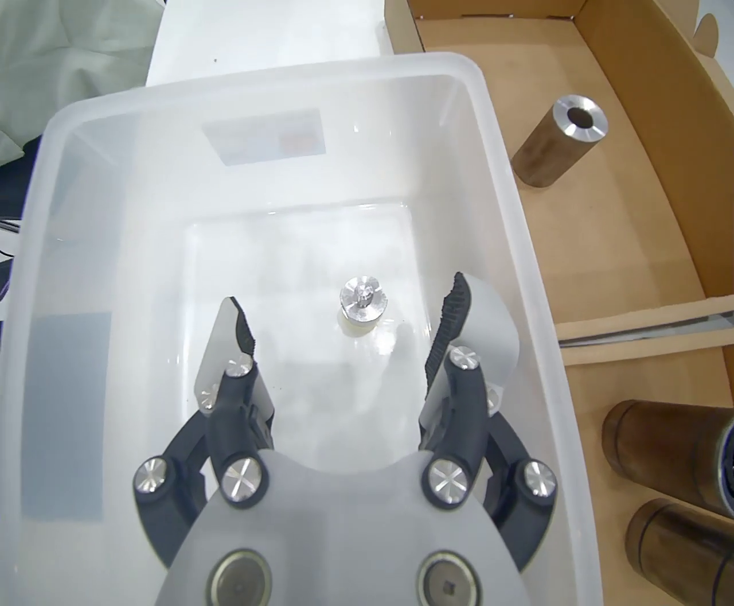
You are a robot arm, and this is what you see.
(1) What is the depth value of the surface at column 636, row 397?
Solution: roughly 17.2cm
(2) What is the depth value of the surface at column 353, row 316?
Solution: roughly 14.0cm
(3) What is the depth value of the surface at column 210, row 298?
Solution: roughly 19.3cm
